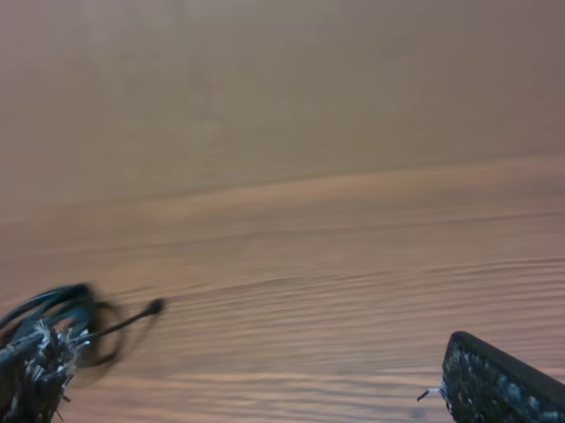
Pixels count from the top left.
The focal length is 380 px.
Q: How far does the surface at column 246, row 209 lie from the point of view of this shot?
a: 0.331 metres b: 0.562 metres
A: b
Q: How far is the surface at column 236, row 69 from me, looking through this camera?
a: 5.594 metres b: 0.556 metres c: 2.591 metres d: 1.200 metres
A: b
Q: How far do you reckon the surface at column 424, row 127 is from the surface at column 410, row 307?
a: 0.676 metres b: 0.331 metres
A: b
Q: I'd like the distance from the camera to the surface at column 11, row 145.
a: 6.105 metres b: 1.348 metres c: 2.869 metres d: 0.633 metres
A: d
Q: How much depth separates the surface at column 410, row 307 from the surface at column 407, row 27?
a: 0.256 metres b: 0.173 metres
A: b
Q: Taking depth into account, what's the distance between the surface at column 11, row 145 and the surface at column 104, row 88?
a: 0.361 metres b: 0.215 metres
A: b
